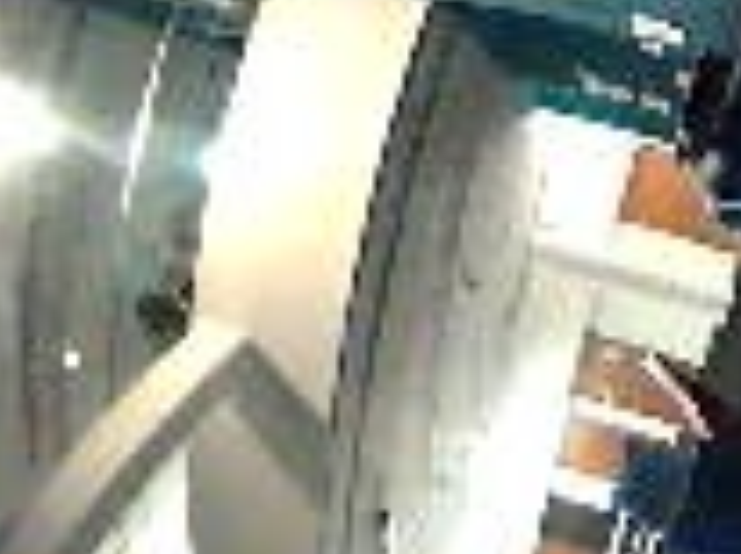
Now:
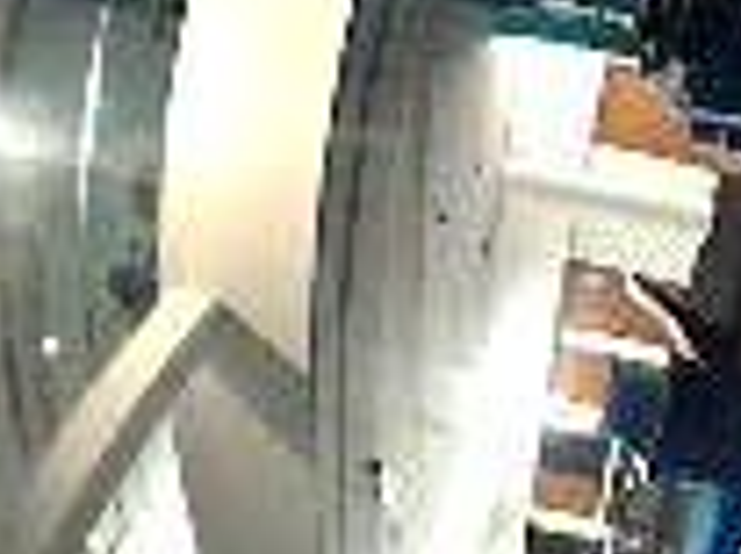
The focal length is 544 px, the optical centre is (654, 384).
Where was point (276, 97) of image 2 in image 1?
[327, 147]
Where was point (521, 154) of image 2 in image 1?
[550, 227]
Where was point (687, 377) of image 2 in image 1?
[697, 456]
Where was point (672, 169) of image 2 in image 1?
[696, 252]
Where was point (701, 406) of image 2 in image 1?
[711, 485]
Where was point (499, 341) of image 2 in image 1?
[515, 407]
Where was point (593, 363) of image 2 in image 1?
[605, 435]
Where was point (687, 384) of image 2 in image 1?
[697, 463]
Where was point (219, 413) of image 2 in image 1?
[236, 449]
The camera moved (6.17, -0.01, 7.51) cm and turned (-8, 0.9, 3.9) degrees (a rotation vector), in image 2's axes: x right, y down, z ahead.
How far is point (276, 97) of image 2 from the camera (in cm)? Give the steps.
In image 1: (327, 147)
Lens distortion: too large to triangulate
Estimated depth ≈ 289.3 cm
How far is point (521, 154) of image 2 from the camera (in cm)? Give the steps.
In image 1: (550, 227)
Lens distortion: too large to triangulate
Estimated depth ≈ 585.8 cm
